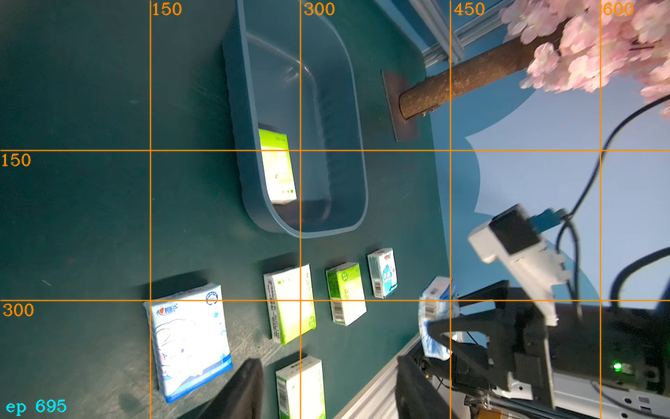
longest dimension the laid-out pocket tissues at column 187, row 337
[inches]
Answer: 2.9 inches
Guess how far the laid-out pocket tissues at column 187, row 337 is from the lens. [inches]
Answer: 7.3 inches
